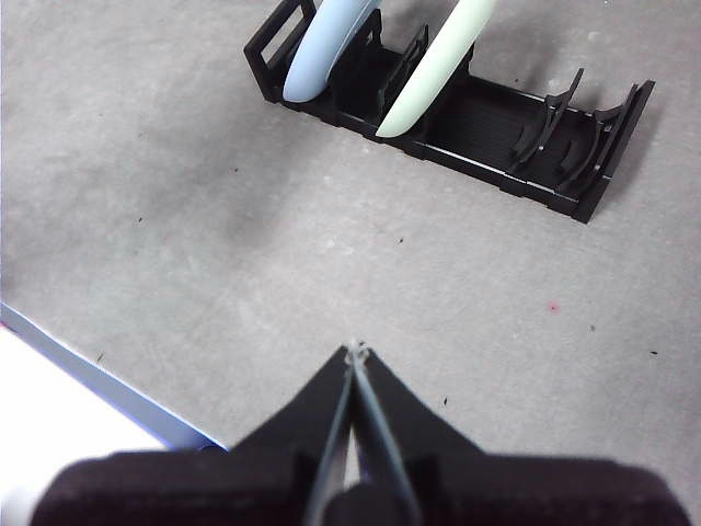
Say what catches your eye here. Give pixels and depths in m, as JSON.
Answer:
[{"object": "rack", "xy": [460, 115], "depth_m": 0.551}]

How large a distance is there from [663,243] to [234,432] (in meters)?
0.44

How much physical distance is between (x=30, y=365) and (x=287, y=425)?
0.55 meters

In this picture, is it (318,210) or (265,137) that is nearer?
(318,210)

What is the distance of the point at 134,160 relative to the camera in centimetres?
60.4

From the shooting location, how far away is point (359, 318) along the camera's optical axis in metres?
0.48

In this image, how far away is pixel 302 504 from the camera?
65 millimetres

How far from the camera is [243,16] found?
2.227 feet

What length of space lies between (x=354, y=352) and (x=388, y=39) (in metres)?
0.58

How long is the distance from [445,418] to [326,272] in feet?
0.60

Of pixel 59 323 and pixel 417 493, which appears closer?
pixel 417 493

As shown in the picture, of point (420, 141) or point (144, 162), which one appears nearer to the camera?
point (420, 141)

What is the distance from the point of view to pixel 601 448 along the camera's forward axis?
1.340 ft

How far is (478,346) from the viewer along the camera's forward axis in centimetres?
45.6

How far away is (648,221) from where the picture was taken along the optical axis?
1.575ft

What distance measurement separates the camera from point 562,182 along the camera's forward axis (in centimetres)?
48.3

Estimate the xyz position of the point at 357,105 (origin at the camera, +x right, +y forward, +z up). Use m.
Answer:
(-0.002, 0.564, 0.178)

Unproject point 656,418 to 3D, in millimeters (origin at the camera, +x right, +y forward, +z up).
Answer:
(247, 412, -130)
